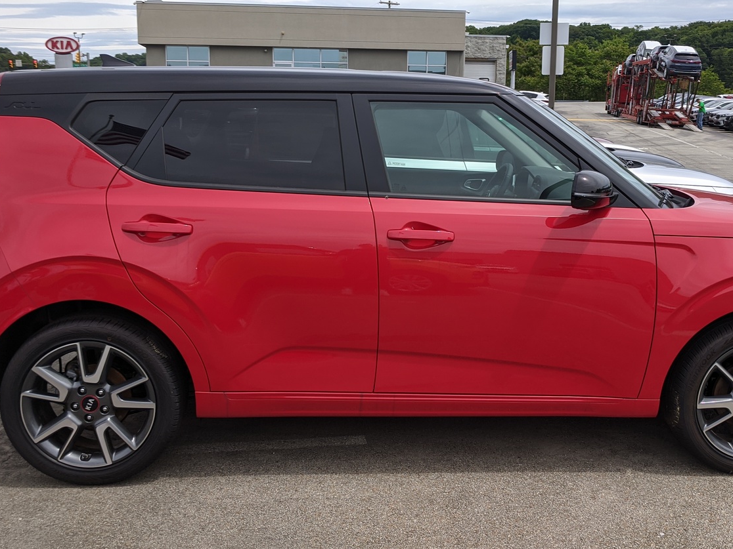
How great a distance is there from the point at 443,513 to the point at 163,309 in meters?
1.46

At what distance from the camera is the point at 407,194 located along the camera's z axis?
3.55 meters

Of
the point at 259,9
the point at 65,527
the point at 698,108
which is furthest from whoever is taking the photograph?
the point at 259,9

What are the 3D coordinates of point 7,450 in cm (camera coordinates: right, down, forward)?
(-173, 85, 411)

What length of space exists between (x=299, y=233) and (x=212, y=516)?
1226 mm

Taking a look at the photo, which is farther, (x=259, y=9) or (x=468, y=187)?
(x=259, y=9)

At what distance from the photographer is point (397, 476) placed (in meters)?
3.76

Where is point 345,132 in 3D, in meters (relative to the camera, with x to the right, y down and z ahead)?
(-0.09, -0.64, 3.61)

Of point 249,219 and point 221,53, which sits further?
point 221,53

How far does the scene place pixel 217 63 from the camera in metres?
49.5

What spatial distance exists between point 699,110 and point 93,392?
134 ft

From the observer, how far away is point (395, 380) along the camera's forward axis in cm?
363

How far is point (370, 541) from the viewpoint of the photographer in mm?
3228

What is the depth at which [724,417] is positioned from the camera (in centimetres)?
363

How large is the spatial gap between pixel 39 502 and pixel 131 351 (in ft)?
2.44

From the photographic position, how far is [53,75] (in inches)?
145

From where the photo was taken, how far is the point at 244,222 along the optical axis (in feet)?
11.5

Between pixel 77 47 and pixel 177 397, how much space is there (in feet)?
37.1

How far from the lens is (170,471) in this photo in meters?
3.87

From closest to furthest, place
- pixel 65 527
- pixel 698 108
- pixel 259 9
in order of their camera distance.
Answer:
pixel 65 527 < pixel 698 108 < pixel 259 9

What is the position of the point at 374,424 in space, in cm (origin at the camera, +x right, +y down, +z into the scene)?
(5, 80, 441)

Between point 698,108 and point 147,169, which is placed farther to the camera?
point 698,108

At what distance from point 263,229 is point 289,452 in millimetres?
1205
